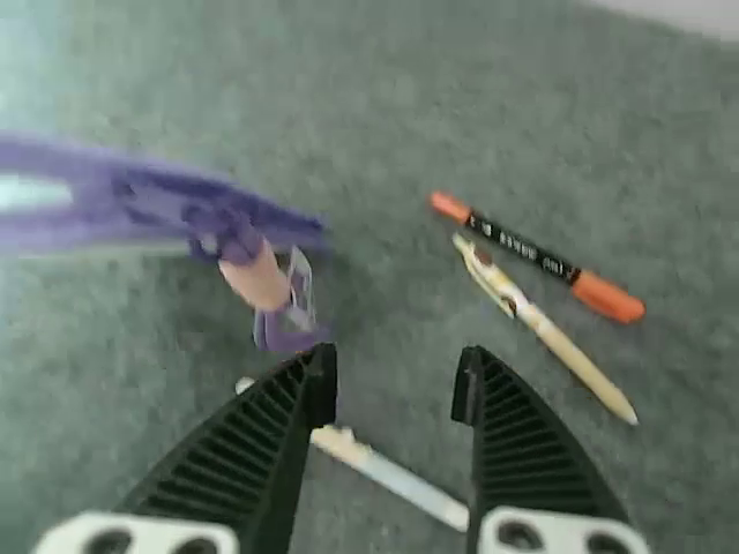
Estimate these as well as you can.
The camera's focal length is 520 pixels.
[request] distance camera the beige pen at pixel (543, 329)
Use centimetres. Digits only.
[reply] 29.6
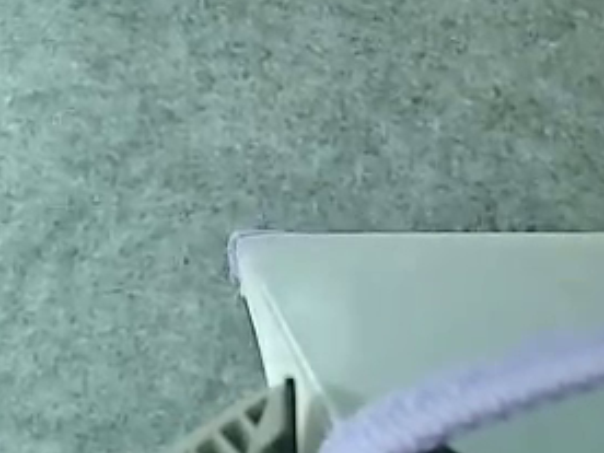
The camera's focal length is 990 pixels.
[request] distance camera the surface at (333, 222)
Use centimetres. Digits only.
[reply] 31.5
